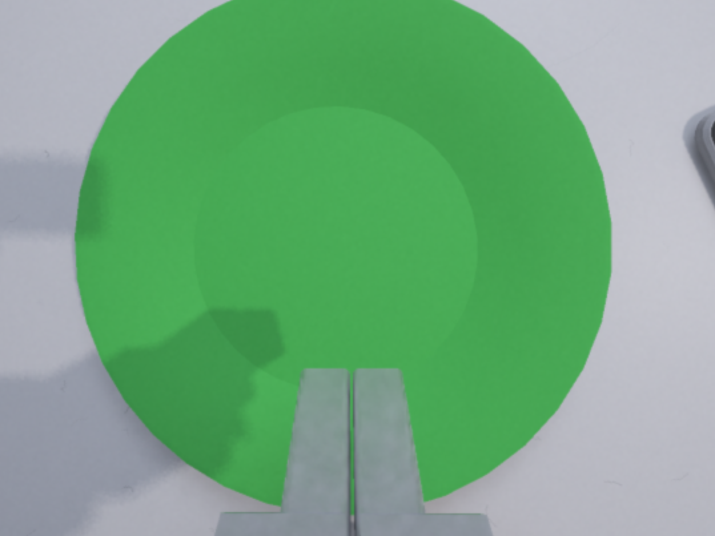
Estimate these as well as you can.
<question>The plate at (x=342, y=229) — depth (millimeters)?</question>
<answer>About 206 millimeters.</answer>
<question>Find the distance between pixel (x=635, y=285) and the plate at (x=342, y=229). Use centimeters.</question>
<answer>The distance is about 12.8 centimeters.</answer>
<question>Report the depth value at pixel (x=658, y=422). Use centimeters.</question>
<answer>About 20.9 centimeters.</answer>
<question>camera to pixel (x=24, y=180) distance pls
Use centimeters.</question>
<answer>Pixel (x=24, y=180) sits about 21.9 centimeters away.</answer>
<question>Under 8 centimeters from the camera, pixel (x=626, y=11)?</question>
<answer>no</answer>
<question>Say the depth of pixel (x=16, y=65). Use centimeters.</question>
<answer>Its depth is about 21.4 centimeters.</answer>
